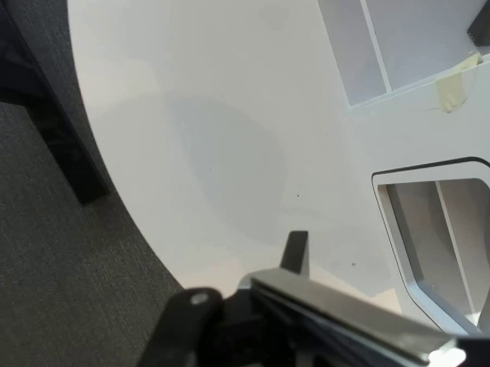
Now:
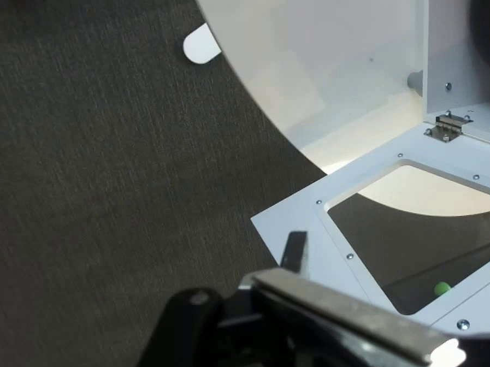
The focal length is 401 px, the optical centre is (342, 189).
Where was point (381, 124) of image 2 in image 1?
hidden
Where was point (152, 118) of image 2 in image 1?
hidden
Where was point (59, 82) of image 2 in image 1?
[139, 273]
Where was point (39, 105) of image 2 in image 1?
[125, 297]
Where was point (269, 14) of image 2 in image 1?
[232, 257]
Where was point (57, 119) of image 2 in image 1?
[140, 305]
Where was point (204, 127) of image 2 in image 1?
hidden
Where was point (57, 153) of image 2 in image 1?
[143, 335]
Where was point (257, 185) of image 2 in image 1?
hidden
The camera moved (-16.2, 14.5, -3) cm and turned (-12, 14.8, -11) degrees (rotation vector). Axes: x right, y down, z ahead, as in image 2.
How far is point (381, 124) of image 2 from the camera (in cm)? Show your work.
In image 1: hidden, so can't triangulate
Estimated depth ≈ 56.2 cm
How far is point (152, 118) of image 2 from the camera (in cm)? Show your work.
In image 1: hidden, so can't triangulate
Estimated depth ≈ 112.3 cm
